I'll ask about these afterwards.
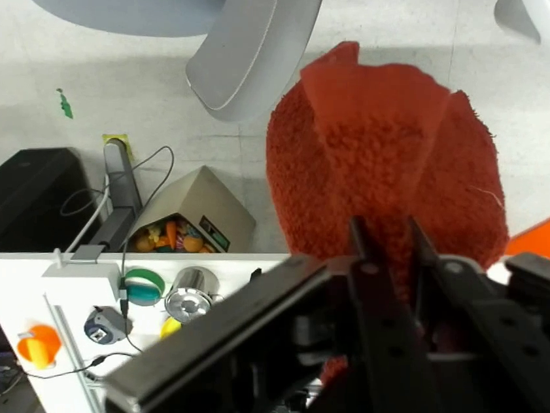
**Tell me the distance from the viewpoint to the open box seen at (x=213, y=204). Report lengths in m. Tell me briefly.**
About 1.46 m.

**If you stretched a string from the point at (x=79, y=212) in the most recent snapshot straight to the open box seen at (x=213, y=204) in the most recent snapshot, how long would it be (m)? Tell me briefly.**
Straight line: 0.44 m.

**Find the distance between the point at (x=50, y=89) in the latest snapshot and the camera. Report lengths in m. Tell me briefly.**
Around 1.47 m.

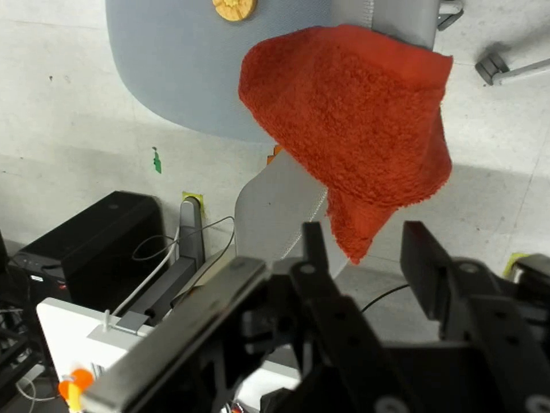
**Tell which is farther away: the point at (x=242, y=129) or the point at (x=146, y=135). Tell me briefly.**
It's the point at (x=146, y=135).

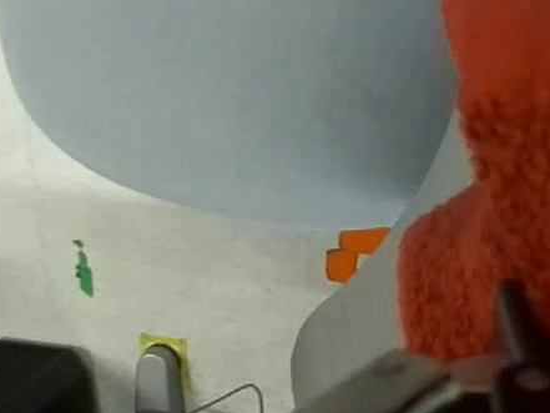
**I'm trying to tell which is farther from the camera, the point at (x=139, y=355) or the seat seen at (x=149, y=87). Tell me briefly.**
I'd go with the point at (x=139, y=355).

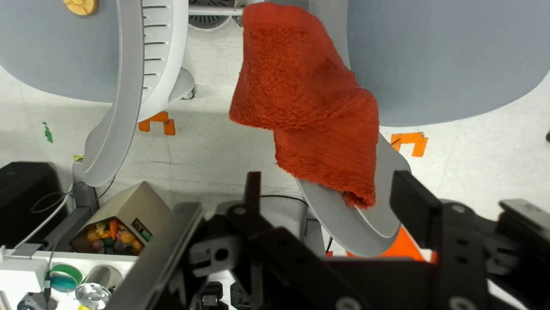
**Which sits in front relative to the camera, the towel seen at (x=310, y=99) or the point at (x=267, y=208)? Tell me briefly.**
It looks like the towel seen at (x=310, y=99) is nearer.

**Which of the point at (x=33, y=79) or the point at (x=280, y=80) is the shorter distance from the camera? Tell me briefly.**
Going with the point at (x=280, y=80).

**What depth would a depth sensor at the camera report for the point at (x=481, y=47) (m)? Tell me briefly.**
Depth: 0.66 m.

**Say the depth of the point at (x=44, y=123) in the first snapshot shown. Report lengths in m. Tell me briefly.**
Looks like 1.53 m.

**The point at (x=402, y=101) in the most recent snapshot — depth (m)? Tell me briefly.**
Approximately 0.72 m.

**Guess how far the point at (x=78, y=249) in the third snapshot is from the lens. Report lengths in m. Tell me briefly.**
It's about 1.49 m away.

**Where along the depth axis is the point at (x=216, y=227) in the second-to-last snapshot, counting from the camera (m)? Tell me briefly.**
Estimated at 1.38 m.

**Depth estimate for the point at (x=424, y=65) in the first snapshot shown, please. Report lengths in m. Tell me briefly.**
Somewhere near 1.28 m.

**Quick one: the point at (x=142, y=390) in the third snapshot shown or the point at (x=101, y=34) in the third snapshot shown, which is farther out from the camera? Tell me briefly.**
The farther one is the point at (x=142, y=390) in the third snapshot shown.

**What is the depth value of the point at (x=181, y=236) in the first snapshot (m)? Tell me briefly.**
Looks like 1.46 m.

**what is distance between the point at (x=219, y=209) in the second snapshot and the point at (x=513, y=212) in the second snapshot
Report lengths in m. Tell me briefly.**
Estimated: 0.90 m.

